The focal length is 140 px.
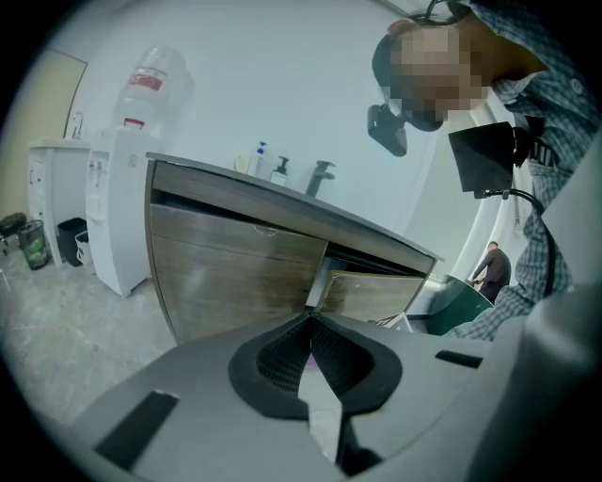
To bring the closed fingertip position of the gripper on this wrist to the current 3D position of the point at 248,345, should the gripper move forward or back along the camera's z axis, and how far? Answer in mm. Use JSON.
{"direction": "back", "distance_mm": 49}

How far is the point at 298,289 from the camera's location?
0.327 meters

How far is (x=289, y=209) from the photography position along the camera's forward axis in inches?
10.06

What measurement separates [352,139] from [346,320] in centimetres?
83.3

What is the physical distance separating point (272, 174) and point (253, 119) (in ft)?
1.012

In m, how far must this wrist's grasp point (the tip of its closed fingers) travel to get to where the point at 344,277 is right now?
0.188

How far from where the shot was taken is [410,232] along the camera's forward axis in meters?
0.910

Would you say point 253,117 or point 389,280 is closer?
point 389,280

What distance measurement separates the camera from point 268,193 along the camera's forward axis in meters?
0.240

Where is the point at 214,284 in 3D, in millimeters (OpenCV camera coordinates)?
(-203, 96, 282)

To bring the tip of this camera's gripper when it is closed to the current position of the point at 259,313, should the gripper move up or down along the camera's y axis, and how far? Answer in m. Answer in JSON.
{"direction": "down", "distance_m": 0.129}

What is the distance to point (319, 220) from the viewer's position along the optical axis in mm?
271

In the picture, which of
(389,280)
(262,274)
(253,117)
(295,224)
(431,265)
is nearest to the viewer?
(295,224)

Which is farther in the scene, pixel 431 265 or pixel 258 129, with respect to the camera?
pixel 258 129

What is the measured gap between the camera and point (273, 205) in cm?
24.9

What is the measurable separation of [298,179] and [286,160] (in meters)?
0.109

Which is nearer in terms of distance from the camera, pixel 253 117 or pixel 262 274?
pixel 262 274

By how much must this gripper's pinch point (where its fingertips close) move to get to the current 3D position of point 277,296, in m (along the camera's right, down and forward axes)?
(-0.075, 0.075, 0.212)

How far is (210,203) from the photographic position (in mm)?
229

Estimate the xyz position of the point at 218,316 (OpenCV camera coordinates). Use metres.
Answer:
(-0.225, 0.194, 0.313)

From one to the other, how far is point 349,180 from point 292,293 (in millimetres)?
654

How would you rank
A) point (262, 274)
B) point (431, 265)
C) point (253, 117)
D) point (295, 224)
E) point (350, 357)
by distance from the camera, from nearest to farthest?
point (350, 357), point (295, 224), point (262, 274), point (431, 265), point (253, 117)

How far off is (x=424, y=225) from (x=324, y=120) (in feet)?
3.340

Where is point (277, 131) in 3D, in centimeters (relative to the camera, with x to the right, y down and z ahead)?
(-13.5, -53.2, 57.3)

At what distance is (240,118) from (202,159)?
0.901 feet

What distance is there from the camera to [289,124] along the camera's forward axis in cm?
57.0

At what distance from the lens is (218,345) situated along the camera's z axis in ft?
0.194
